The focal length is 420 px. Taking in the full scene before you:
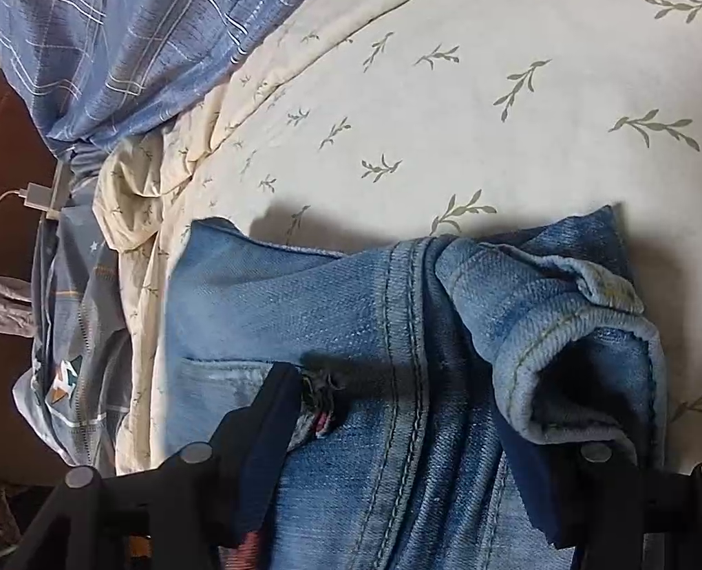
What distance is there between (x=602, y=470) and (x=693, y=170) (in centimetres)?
7.7

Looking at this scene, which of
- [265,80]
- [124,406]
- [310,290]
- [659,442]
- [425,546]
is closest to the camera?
[659,442]

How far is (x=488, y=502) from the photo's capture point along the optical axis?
0.098m

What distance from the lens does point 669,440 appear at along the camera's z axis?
0.076 metres

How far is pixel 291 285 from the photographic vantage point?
142mm

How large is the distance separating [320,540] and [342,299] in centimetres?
7.7

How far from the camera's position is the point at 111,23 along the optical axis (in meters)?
0.352

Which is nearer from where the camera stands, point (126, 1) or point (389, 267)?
point (389, 267)

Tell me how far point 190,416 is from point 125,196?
36.9cm

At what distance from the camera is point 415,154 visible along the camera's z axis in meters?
0.158

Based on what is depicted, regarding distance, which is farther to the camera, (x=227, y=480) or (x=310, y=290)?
(x=310, y=290)

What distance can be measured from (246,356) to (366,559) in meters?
0.082

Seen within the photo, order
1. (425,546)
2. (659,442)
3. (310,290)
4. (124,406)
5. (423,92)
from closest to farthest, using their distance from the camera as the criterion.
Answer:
(659,442) < (425,546) < (310,290) < (423,92) < (124,406)

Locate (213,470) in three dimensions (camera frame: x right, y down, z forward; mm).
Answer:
(-29, 38, 78)

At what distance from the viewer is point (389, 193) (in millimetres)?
165

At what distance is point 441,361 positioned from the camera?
10.9 cm

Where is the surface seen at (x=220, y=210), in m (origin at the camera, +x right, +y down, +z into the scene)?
(-0.105, -0.058, 0.323)

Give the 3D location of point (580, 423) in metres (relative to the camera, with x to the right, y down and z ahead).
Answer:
(0.047, 0.030, 0.076)

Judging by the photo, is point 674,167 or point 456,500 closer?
point 674,167

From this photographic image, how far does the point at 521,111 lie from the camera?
0.122 m

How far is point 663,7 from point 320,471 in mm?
179

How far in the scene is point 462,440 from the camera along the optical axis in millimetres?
107

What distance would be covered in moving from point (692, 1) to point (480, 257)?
106 mm
